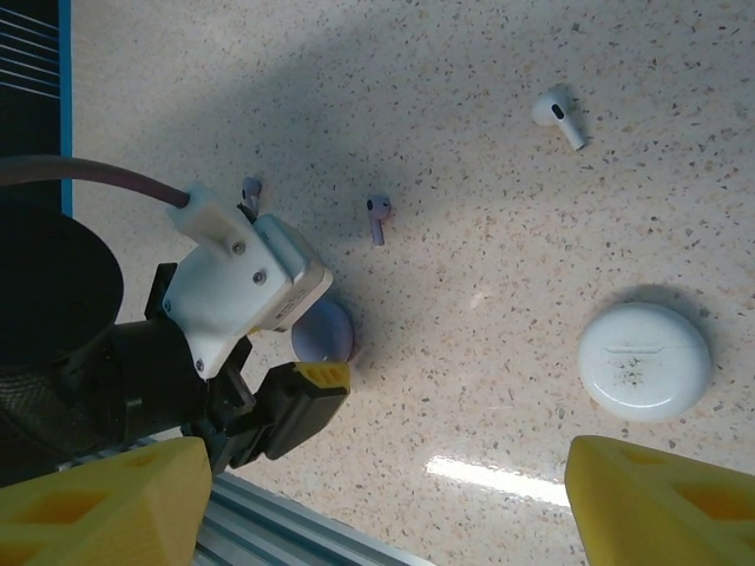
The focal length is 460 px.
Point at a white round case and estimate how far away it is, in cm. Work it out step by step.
Location: (643, 361)
Endpoints: (644, 303), (644, 421)
Size in the image = 421 - 303 = 118 px
Actual size ~ 4.8 cm
Depth = focal length * actual size / size in the image = 460 * 4.8 / 118 = 18.7 cm
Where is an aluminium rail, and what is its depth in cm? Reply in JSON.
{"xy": [296, 535], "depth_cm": 35.6}
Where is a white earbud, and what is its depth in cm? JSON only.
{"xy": [557, 116], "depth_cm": 21.4}
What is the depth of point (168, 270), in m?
0.245
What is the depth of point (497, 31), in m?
0.245
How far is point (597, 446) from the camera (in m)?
0.082
